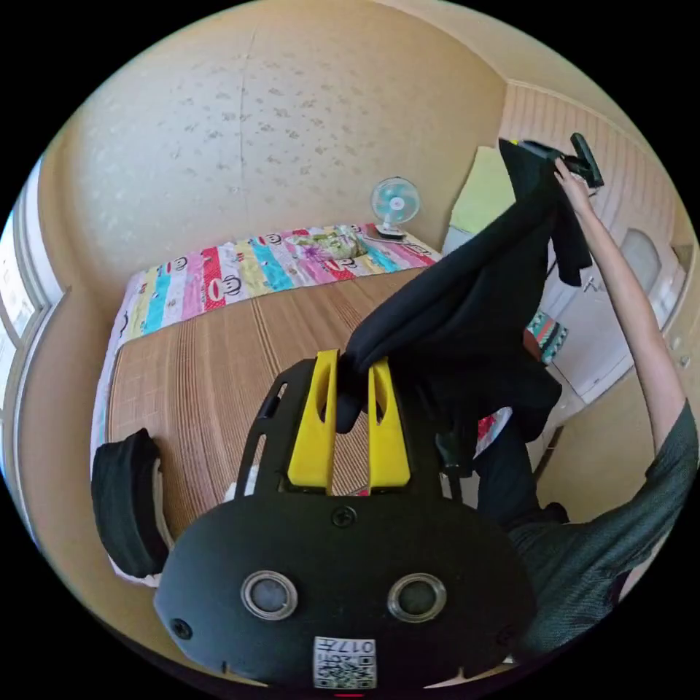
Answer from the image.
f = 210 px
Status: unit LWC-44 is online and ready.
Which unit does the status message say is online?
LWC-44
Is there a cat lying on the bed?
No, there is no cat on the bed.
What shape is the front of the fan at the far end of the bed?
The front of the fan is round.
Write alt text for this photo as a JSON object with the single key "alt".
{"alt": "Wide-angle view of a gripper with yellow jaws holding a black garment above a bed, with a person's arm on the right"}
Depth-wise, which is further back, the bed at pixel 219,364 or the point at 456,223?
point at 456,223
